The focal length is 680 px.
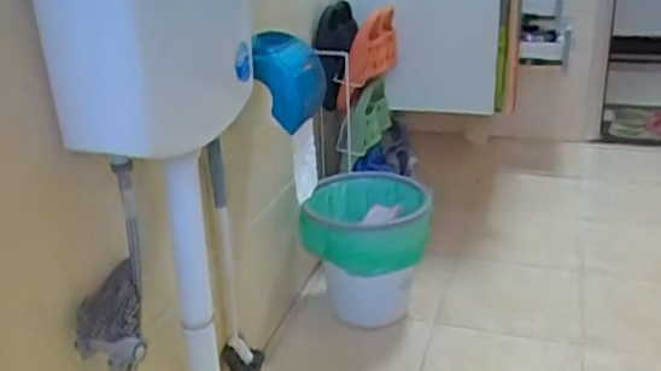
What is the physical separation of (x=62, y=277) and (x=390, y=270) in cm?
76.4

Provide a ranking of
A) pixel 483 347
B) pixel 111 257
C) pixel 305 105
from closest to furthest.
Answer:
pixel 111 257
pixel 305 105
pixel 483 347

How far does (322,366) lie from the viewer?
1.451 meters

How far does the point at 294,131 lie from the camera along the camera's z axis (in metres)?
1.130

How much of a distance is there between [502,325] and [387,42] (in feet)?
2.107

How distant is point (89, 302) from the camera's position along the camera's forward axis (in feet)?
2.601

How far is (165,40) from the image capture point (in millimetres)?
962

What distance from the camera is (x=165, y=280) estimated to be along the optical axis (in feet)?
3.089

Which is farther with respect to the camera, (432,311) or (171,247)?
(432,311)

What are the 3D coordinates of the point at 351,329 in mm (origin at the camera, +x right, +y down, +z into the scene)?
(45, 306, 1445)

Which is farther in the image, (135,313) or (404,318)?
(404,318)

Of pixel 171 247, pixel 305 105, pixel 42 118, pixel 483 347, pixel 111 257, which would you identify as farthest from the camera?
pixel 483 347

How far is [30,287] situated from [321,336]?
2.639 feet

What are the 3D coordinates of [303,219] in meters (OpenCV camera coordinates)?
(-0.055, 0.070, 1.378)

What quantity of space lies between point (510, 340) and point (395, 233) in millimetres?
338

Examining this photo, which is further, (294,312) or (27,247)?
(294,312)

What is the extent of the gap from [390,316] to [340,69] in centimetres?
56.0

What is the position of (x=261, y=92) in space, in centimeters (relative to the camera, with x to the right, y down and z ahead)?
(-10.9, -14.7, 106.7)

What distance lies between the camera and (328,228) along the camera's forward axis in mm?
1340

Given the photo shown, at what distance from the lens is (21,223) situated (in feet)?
2.257

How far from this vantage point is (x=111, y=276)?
2.723 feet

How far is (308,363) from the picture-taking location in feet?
4.766

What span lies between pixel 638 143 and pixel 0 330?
221.5 cm
